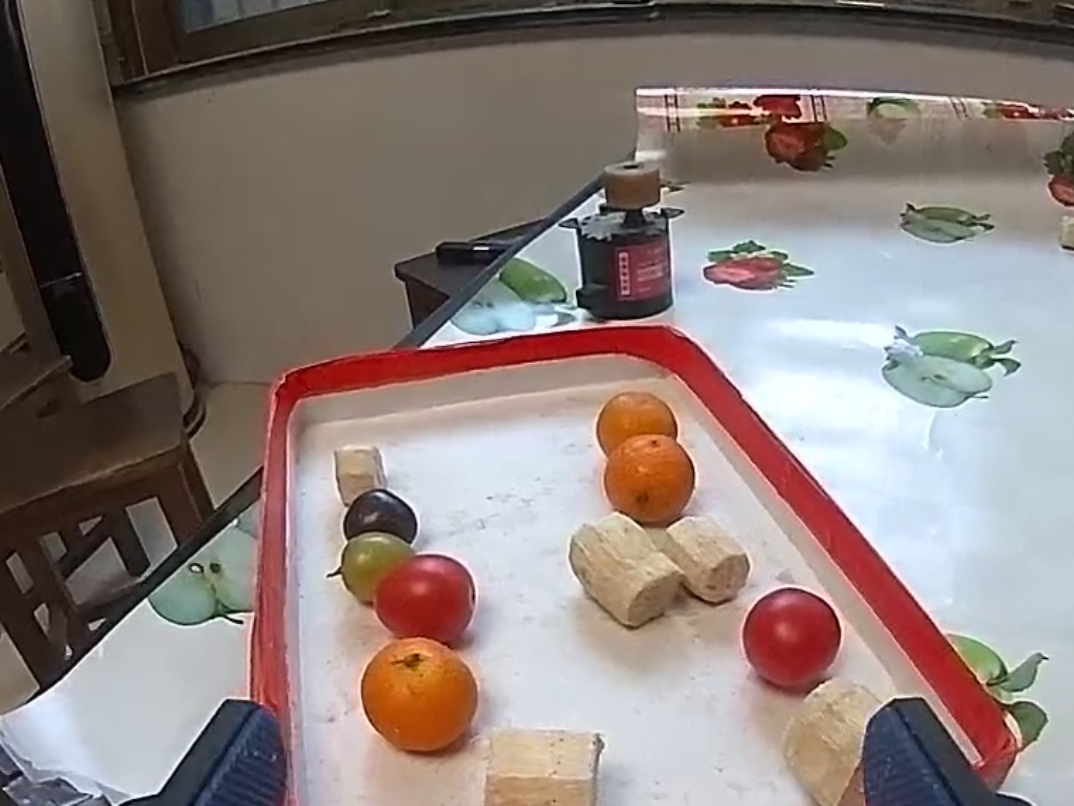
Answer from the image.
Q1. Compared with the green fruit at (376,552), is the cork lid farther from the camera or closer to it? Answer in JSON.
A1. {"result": "farther"}

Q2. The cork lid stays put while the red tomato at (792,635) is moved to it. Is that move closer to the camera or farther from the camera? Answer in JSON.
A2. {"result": "farther"}

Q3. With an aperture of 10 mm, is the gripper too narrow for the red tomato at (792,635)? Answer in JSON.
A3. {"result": true}

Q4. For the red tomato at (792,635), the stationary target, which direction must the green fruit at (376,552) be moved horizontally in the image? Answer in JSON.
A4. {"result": "right"}

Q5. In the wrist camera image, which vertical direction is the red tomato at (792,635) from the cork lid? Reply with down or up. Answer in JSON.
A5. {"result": "down"}

